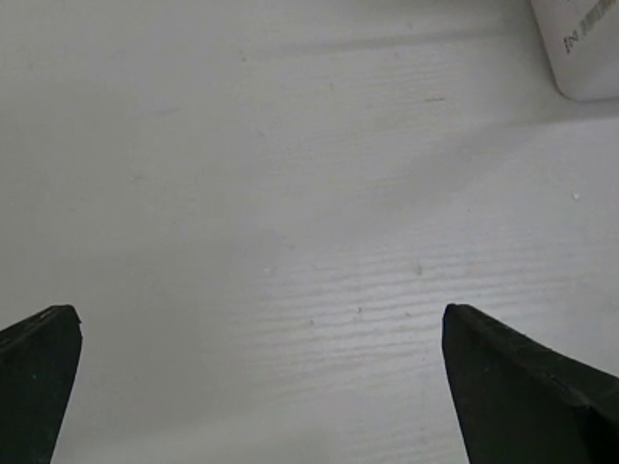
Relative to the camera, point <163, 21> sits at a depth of 11.9 inches.
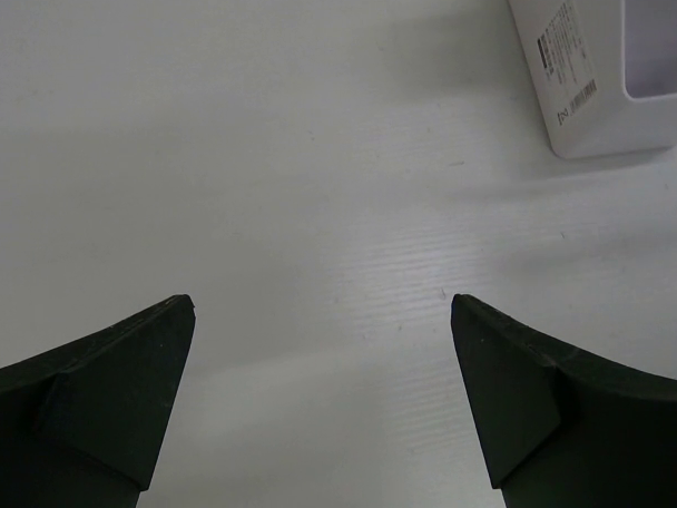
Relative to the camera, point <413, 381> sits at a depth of 9.9 inches.
